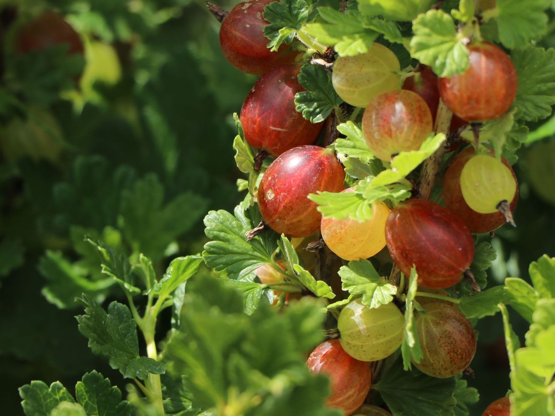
Q: How far from the camera would you say the unripe gooseberry @ (x=444, y=340) is?
A: 28.0 cm
Q: Of the point at (x=247, y=142) and the point at (x=532, y=18), which sits deeper in the scene?
A: The point at (x=247, y=142)
Q: please estimate depth for the point at (x=337, y=364)
A: 28.3 cm
